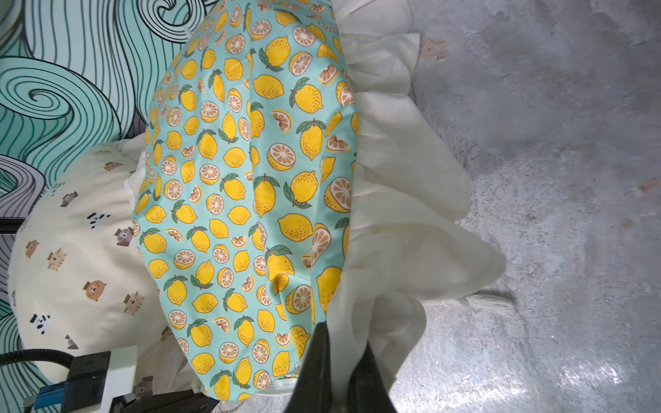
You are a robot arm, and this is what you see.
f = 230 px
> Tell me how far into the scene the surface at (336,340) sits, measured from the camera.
Approx. 0.071 m
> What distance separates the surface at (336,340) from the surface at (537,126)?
Approx. 0.231 m
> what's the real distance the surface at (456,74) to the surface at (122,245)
Approx. 0.512 m
